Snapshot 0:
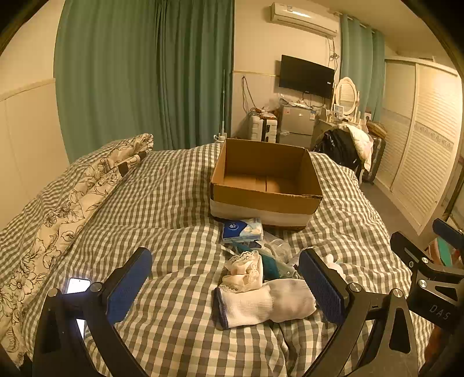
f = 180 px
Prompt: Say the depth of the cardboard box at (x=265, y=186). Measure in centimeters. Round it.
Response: 47 centimetres.

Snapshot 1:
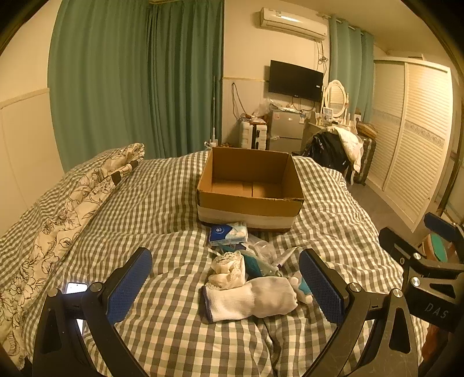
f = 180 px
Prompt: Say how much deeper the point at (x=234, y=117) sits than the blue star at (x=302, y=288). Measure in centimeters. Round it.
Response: 185 centimetres.

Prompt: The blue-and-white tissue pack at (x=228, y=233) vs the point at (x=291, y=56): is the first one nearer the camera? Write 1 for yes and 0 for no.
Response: 1

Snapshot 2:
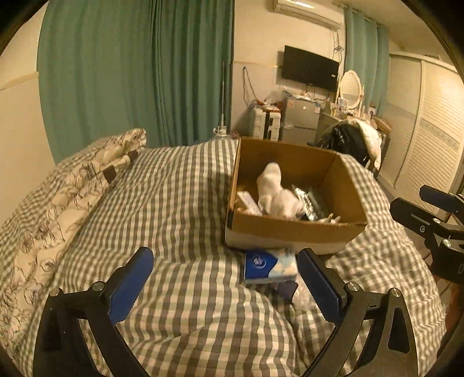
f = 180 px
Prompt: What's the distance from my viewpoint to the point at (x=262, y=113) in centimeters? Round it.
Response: 152 centimetres.

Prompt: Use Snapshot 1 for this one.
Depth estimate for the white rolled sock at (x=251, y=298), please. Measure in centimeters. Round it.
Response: 20 centimetres.

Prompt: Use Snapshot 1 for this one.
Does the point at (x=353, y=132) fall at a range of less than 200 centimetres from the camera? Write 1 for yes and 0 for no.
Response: 1

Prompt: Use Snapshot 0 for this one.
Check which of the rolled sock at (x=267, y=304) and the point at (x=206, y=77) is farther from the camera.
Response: The point at (x=206, y=77).

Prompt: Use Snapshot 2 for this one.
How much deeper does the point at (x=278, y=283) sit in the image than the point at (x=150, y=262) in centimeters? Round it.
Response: 13 centimetres.

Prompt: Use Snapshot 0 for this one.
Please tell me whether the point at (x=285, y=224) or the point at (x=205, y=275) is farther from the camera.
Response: The point at (x=285, y=224).

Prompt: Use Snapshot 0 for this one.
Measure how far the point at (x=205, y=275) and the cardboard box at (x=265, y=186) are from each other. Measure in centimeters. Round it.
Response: 30 centimetres.

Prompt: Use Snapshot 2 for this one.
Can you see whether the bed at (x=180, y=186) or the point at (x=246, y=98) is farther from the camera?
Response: The point at (x=246, y=98).

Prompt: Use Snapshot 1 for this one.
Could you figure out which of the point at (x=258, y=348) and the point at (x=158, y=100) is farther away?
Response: The point at (x=158, y=100).

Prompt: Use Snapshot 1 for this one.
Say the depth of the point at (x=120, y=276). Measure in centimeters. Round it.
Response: 7 centimetres.

